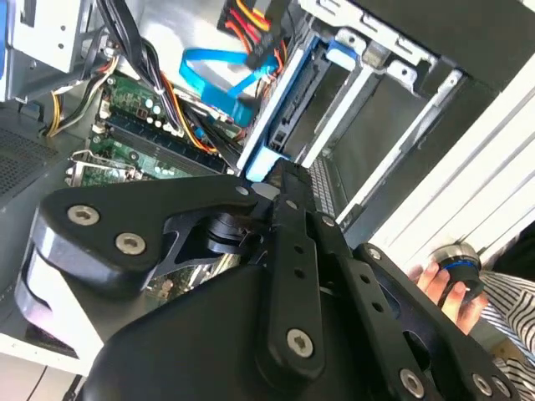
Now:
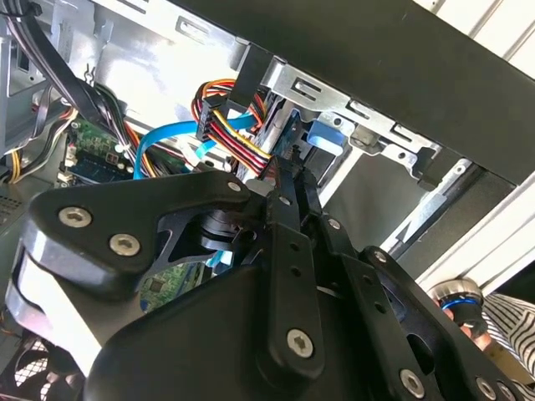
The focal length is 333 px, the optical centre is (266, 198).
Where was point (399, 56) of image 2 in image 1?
out of view
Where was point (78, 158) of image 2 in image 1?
[111, 111]
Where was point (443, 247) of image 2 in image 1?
[439, 155]
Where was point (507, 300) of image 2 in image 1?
[505, 280]
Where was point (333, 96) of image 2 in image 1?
[349, 11]
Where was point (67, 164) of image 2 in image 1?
[102, 116]
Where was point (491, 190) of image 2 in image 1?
[478, 97]
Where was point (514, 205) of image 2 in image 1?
[508, 168]
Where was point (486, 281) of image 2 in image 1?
[484, 247]
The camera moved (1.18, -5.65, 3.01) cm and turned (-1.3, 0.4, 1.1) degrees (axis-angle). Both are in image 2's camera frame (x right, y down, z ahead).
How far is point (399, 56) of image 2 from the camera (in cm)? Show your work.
Match in image 1: out of view, so can't triangulate
Estimated depth ≈ 11.6 cm
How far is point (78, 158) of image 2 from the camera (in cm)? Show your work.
Match in image 1: (111, 111)
Lens distortion: small
Corrected for the turn = (111, 111) rotated by (1.3, -0.4, -1.1) degrees = (105, 106)
Disparity in y = 106 - 158 = -52 px
Pixels from centre = 106 - 198 = -92 px
Depth = (focal length × move down - pixels from centre × move ahead) / disparity = (333 × (-5.65) - (-92) × 3.01) / (-52) = (-1881.45 - (-276.92)) / (-52) = -1604.53 / (-52) = 30.9 cm
